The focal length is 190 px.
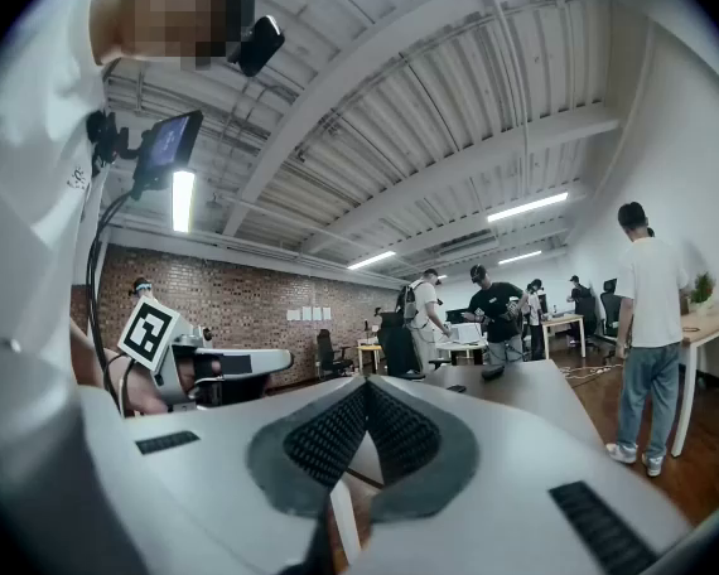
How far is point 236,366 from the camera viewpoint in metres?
0.170

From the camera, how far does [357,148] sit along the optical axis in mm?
1831

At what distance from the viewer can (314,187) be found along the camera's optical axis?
7.896ft

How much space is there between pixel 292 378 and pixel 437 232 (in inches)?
166.95

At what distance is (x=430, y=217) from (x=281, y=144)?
2834 millimetres

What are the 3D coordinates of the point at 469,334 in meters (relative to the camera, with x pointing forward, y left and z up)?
(2.223, -1.428, -0.622)

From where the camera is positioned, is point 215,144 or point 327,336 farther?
point 327,336

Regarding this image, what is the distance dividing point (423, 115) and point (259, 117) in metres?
1.575

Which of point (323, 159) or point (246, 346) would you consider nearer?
point (323, 159)

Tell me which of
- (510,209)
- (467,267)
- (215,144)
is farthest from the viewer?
(467,267)

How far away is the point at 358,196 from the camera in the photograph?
8.744 ft

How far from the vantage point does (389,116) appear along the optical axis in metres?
1.448

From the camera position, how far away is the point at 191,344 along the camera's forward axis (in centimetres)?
15.3

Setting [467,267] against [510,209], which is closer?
[510,209]

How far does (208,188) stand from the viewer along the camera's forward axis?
202.1 centimetres

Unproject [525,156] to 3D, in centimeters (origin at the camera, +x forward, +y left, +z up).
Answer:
(167.0, -215.2, 169.5)

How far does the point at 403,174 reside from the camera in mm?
2257

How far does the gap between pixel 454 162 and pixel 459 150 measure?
174 mm

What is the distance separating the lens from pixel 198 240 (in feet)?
8.695

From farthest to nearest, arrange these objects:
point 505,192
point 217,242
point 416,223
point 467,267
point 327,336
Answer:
point 467,267 > point 327,336 > point 416,223 > point 217,242 > point 505,192

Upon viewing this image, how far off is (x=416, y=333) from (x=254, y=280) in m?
3.071

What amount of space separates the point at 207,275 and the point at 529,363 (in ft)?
13.793

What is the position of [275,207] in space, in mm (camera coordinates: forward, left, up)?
(2737, 1332, 1260)
